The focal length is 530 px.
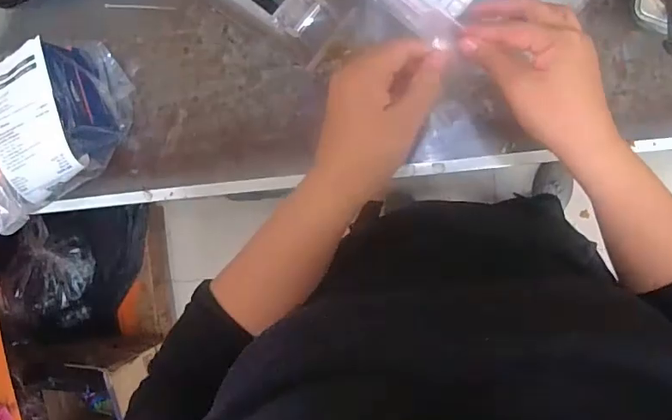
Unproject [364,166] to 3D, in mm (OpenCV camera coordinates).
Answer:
(19, -29, 352)

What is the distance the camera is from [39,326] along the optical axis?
3.880 feet

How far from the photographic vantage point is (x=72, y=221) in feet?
3.872

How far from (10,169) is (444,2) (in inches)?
17.72

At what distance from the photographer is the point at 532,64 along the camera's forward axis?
0.315 metres

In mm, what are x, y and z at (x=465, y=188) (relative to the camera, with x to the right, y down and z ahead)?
(328, -53, 1322)

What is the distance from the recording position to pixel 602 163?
1.025ft

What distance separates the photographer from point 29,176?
1.461 ft

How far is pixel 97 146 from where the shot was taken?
50.6 cm

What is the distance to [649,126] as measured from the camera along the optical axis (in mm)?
484

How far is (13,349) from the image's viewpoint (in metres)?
1.130

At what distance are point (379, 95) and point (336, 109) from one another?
33 millimetres

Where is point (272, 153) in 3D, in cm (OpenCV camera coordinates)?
(-6.6, -5.8, 54.7)

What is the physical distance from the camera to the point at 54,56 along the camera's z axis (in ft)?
1.511

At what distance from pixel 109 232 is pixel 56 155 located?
2.932ft
